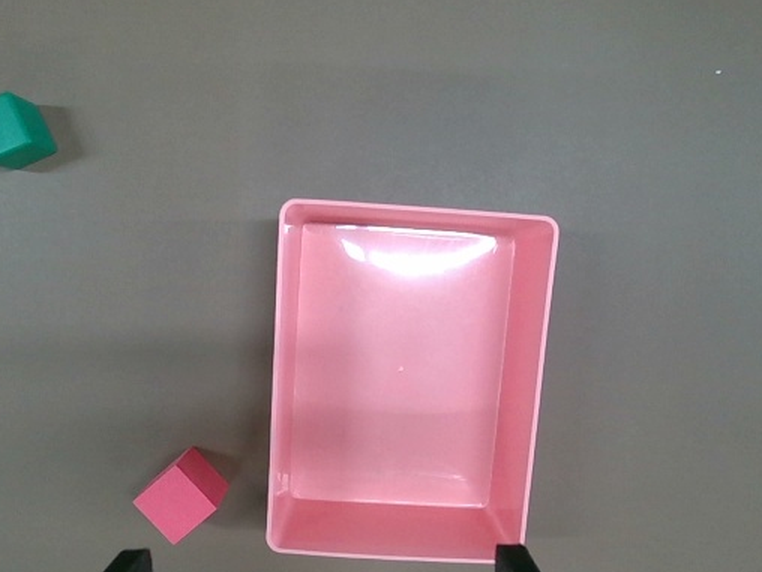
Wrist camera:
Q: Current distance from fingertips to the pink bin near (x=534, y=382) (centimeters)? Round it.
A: 40 cm
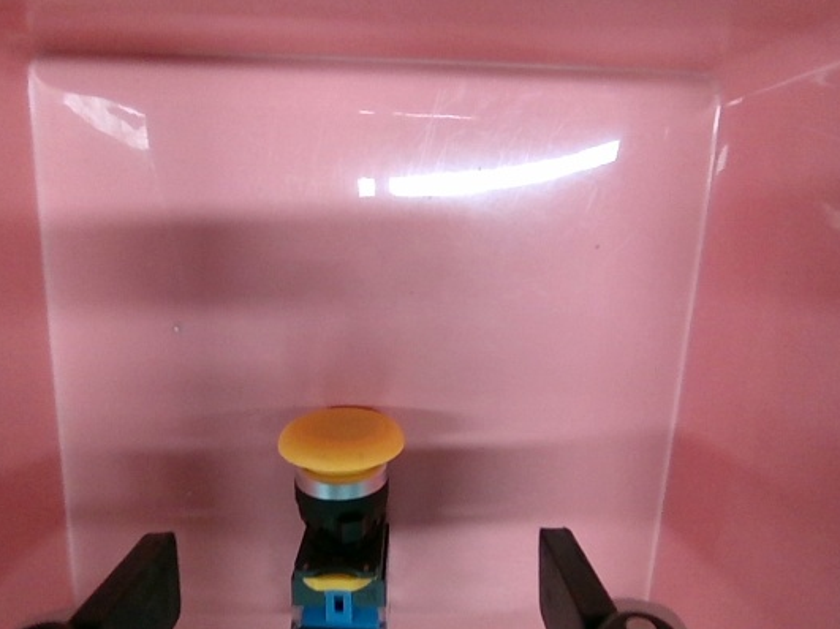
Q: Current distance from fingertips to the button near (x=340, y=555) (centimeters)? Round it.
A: 3 cm
